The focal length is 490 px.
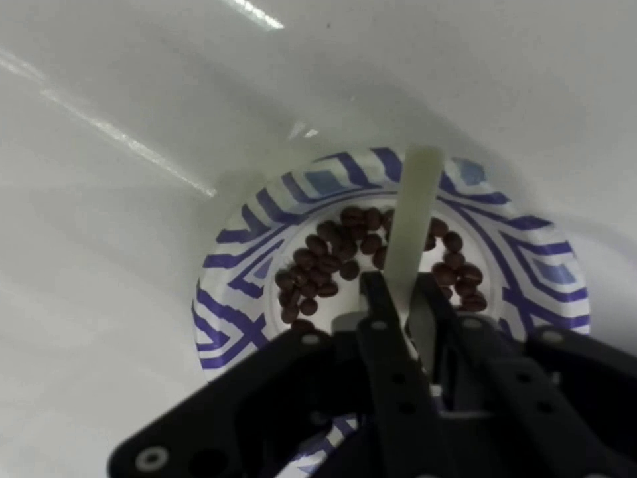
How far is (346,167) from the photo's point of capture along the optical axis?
0.17 meters

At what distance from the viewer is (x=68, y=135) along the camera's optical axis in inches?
7.97

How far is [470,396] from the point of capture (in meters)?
0.11

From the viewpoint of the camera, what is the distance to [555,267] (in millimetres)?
186

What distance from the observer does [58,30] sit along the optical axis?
18.7cm

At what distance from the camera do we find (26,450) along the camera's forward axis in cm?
27.5

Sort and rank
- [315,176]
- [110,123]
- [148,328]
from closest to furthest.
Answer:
[315,176] < [110,123] < [148,328]

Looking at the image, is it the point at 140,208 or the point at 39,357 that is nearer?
the point at 140,208

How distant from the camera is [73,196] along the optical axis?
213 mm

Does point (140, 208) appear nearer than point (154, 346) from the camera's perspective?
Yes

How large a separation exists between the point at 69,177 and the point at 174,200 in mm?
47

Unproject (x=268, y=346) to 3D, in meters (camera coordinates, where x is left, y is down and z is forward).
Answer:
(0.012, 0.026, 0.117)

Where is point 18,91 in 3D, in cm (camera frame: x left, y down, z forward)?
(12.2, -6.0, 19.7)

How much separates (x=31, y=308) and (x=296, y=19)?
0.606 feet

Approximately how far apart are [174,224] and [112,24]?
0.08 m

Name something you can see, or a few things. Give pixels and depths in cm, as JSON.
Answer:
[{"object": "desk", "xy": [52, 285], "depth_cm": 23.1}, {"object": "dish", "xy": [538, 259], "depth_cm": 18.9}]

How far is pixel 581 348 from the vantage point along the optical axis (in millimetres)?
115

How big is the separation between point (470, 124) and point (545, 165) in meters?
0.04
